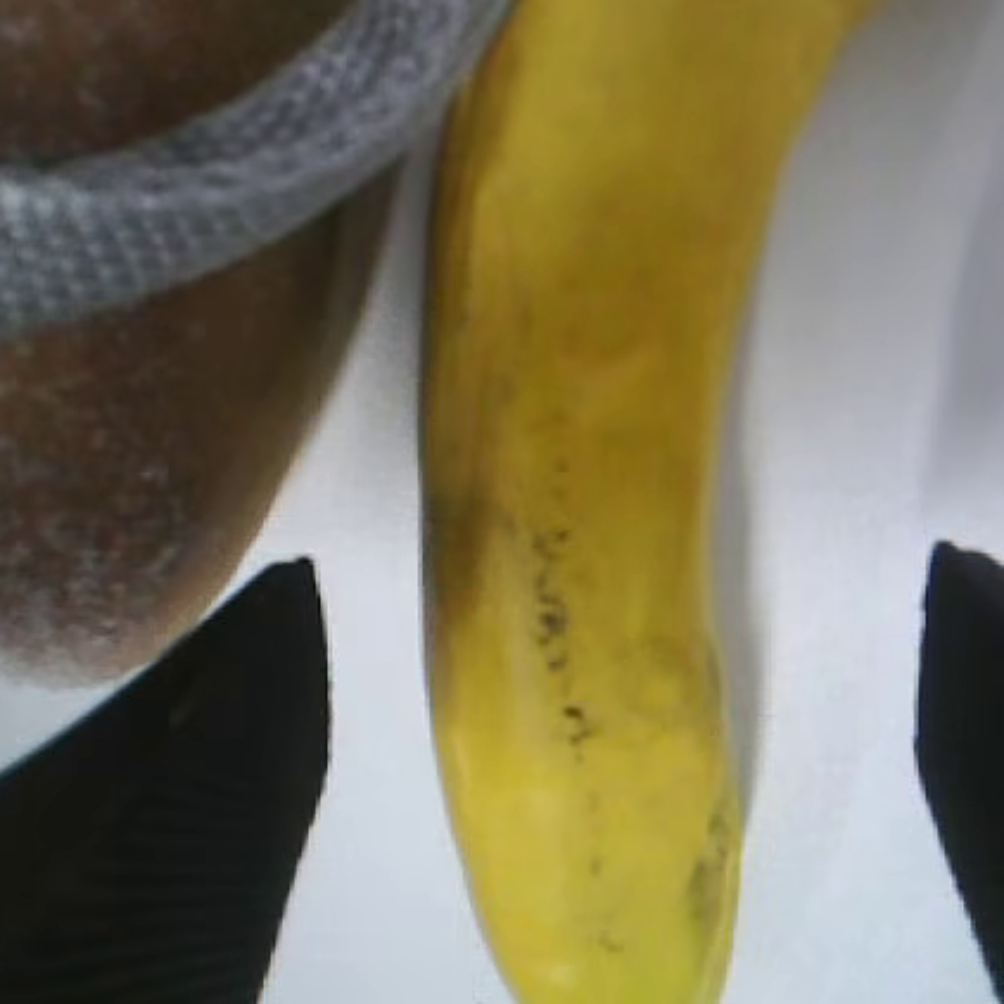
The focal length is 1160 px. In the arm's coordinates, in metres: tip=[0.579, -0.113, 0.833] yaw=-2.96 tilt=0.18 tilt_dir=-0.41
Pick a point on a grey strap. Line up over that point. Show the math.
Grey strap: pixel (200, 186)
Spot straight below the gripper: (622, 620)
Gap right in the picture: about -0.023 m
Gap up in the picture: about 0.051 m
Picture right, in the arm's axes = (cos(yaw), sin(yaw)) = (cos(-2.96), sin(-2.96)) = (-0.984, -0.181)
Picture up, in the arm's axes = (-sin(yaw), cos(yaw)) = (0.181, -0.984)
Move = gap right * picture right + gap up * picture up = -0.023 * (-0.984, -0.181) + 0.051 * (0.181, -0.984) = (0.032, -0.046) m
Target = tip + move = (0.579, -0.113) + (0.032, -0.046) = (0.611, -0.159) m
Distance to move = sqrt(0.032^2 + (-0.046)^2) = 0.056 m
Lined up already (within 0.02 m)? 0.056 >= 0.02, so no
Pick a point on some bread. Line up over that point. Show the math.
Bread: pixel (81, 390)
Spot straight below the gripper: (622, 620)
Gap right in the picture: about -0.042 m
Gap up in the picture: about 0.032 m
Picture right, in the arm's axes = (cos(yaw), sin(yaw)) = (cos(-2.96), sin(-2.96)) = (-0.984, -0.181)
Picture up, in the arm's axes = (-sin(yaw), cos(yaw)) = (0.181, -0.984)
Move = gap right * picture right + gap up * picture up = -0.042 * (-0.984, -0.181) + 0.032 * (0.181, -0.984) = (0.047, -0.024) m
Target = tip + move = (0.579, -0.113) + (0.047, -0.024) = (0.626, -0.137) m
Distance to move = sqrt(0.047^2 + (-0.024)^2) = 0.053 m
Lined up already (within 0.02 m)? 0.053 >= 0.02, so no
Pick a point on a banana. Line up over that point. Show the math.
Banana: pixel (580, 461)
Spot straight below the gripper: (622, 620)
Gap right in the picture: about -0.004 m
Gap up in the picture: about 0.019 m
Picture right, in the arm's axes = (cos(yaw), sin(yaw)) = (cos(-2.96), sin(-2.96)) = (-0.984, -0.181)
Picture up, in the arm's axes = (-sin(yaw), cos(yaw)) = (0.181, -0.984)
Move = gap right * picture right + gap up * picture up = -0.004 * (-0.984, -0.181) + 0.019 * (0.181, -0.984) = (0.007, -0.018) m
Target = tip + move = (0.579, -0.113) + (0.007, -0.018) = (0.586, -0.131) m
Distance to move = sqrt(0.007^2 + (-0.018)^2) = 0.019 m
Lined up already (within 0.02 m)? 0.019 < 0.02, so yes
